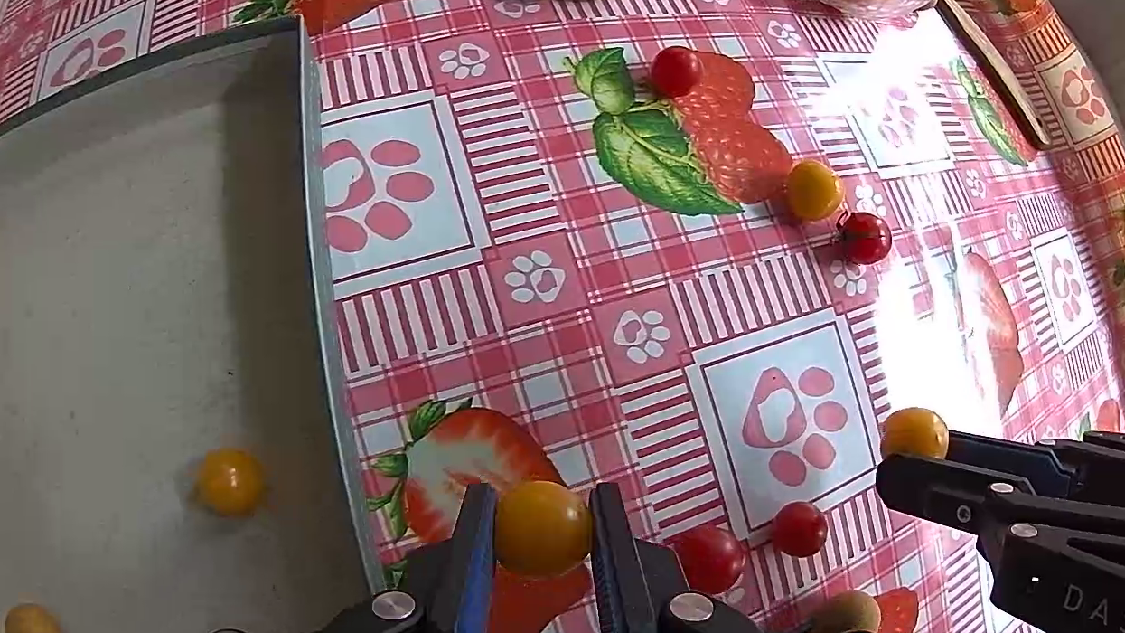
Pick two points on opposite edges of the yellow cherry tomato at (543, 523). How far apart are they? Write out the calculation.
True span ~ 2.1 cm
Opposite edges: (543, 481), (543, 577)
Apparent span = 577 - 481 = 96 px
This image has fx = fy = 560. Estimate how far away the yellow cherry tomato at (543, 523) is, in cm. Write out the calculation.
Depth = focal length * true span / apparent span = 560 * 2.1 / 96 = 12.2 cm
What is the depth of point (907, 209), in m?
0.220
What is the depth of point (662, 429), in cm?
18.5
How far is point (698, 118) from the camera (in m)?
0.208
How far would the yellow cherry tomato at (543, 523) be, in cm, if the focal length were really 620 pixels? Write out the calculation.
Depth = focal length * true span / apparent span = 620 * 2.1 / 96 = 13.6 cm
